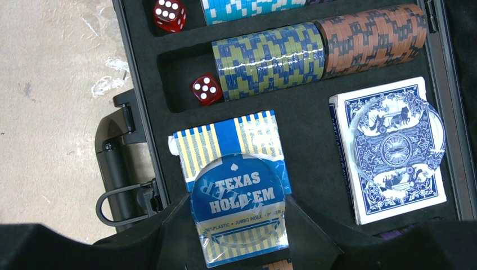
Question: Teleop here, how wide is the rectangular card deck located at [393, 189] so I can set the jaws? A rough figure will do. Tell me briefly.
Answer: About 7 centimeters, judging by the image.

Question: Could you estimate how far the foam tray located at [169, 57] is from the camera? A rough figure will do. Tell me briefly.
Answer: Maybe 17 centimeters.

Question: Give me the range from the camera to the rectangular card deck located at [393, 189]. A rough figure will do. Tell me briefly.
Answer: Depth: 16 centimeters.

